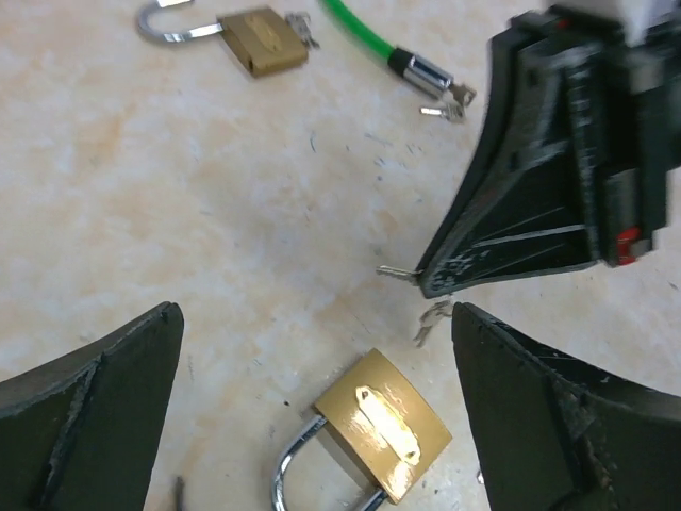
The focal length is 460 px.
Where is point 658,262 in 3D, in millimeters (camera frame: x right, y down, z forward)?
(256, 6, 382)

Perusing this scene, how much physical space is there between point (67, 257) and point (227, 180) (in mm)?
112

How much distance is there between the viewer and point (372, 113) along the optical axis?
38.2 centimetres

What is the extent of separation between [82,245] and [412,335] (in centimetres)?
21.1

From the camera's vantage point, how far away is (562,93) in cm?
16.6

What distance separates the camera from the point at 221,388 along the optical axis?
252 millimetres

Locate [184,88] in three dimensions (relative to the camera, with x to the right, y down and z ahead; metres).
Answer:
(-0.120, -0.128, 0.346)

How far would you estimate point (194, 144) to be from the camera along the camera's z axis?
1.061ft

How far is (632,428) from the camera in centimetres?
6.5

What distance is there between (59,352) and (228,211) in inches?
5.13

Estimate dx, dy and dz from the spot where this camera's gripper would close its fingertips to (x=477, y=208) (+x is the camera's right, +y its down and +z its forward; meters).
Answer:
(0.068, -0.040, 0.058)

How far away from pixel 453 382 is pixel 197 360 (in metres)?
0.156

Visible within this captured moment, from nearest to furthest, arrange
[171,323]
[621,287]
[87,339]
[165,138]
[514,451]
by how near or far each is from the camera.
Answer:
[514,451] → [171,323] → [87,339] → [165,138] → [621,287]

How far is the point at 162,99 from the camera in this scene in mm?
335

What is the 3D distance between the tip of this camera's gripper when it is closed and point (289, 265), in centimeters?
15.1

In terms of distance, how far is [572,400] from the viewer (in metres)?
0.079

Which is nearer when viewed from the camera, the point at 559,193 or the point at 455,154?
the point at 559,193

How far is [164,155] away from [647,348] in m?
0.369

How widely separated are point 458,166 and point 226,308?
0.220 m

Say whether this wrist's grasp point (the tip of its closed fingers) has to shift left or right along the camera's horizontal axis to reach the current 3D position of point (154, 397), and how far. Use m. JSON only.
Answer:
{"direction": "left", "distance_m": 0.041}

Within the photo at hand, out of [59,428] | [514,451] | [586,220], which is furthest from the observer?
[586,220]

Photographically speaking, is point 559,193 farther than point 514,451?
Yes

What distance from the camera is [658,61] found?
0.149 meters

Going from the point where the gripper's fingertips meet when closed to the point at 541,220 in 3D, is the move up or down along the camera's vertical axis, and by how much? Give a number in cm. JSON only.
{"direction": "up", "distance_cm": 3.5}

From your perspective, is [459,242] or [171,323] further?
[459,242]

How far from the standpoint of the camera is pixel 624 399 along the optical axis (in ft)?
0.245

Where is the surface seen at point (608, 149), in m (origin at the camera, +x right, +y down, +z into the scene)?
(0.101, -0.040, 0.179)
